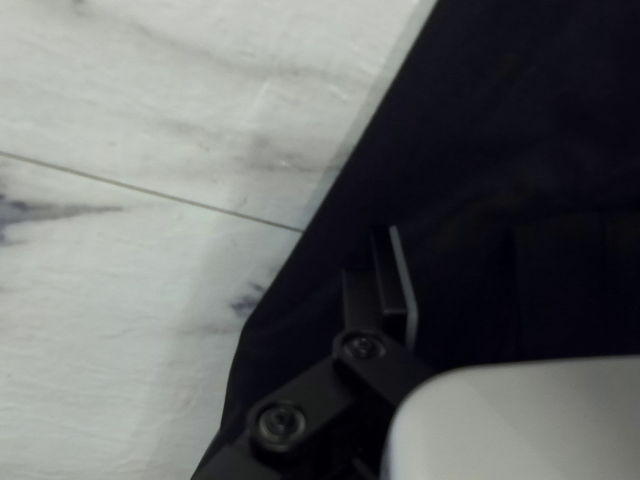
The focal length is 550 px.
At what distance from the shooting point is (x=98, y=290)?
0.16m

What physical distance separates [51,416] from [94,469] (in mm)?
31

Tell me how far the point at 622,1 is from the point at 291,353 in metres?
0.14

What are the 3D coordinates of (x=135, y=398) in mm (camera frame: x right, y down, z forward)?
(-62, 53, 185)

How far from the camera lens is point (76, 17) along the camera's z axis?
0.12 meters

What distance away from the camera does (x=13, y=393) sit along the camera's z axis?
172 millimetres

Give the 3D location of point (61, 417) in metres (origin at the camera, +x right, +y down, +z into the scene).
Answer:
(-0.085, 0.058, 0.182)

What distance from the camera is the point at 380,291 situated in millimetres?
114

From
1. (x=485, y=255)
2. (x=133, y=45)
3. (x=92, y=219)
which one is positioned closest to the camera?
(x=133, y=45)

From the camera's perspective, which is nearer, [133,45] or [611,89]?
[133,45]

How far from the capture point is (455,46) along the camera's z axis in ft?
0.46

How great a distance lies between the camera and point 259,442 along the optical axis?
3.52 inches

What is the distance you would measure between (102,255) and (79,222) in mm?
12

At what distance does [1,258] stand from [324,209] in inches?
3.49

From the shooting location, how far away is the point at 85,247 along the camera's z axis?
0.15 meters

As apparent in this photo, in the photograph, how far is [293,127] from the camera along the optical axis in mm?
147

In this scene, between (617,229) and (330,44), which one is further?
(617,229)

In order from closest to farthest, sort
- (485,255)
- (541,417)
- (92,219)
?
(541,417)
(92,219)
(485,255)

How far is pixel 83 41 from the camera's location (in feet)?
0.41

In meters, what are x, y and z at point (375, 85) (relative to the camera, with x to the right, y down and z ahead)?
(0.015, -0.041, 0.146)

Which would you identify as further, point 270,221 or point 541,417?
point 270,221

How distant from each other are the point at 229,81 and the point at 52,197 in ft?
0.18
